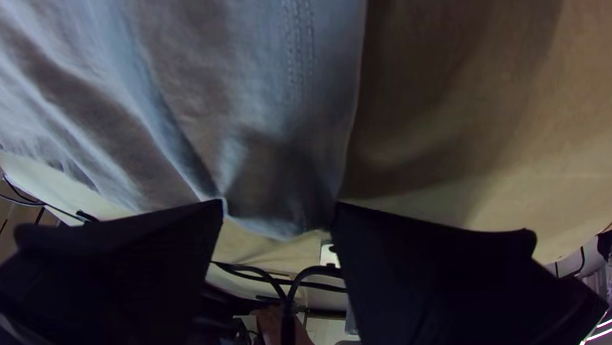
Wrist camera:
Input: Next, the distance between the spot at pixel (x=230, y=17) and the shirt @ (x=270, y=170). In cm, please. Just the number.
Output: 6.0
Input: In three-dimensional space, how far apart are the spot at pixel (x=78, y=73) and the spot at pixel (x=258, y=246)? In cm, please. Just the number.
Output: 16.0
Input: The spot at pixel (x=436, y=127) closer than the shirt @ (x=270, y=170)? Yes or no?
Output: yes
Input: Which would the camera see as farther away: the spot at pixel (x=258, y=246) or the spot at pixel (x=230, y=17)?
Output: spot at pixel (x=258, y=246)
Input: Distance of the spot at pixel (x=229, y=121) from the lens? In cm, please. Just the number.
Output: 8.5
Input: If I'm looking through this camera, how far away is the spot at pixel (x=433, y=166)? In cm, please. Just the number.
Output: 9.5
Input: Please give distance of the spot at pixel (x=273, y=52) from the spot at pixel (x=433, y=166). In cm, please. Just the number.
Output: 7.0
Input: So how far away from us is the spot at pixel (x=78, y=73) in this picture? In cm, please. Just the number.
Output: 7.4
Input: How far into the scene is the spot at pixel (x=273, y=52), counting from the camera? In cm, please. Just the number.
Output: 6.3
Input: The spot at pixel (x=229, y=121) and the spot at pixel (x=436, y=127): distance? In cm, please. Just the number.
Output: 6.7
